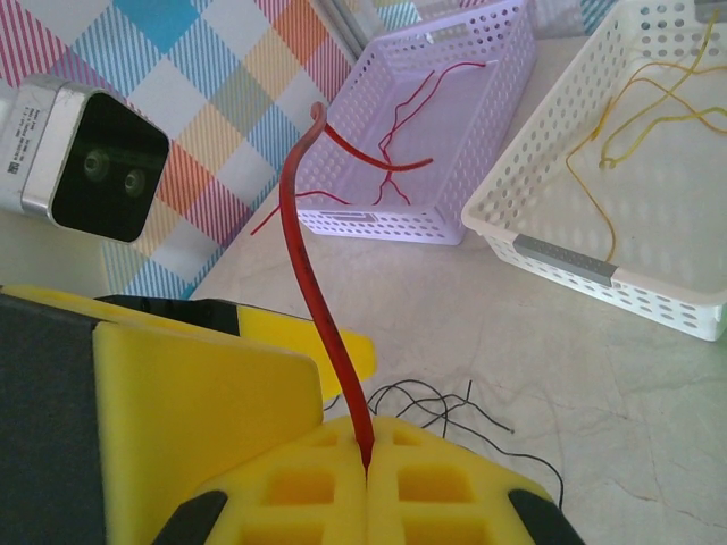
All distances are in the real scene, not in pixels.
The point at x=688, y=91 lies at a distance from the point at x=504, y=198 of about 21.2 cm.
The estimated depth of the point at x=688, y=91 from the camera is 43.4 cm.
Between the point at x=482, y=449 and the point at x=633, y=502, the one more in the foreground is the point at x=633, y=502.
